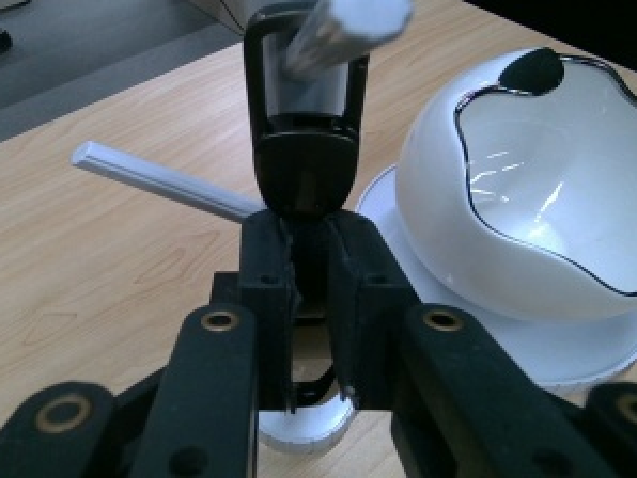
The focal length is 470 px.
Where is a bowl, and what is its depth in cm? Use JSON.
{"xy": [550, 169], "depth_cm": 26.8}
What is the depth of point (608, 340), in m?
0.230
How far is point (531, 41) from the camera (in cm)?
43.8
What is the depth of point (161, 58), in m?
1.582
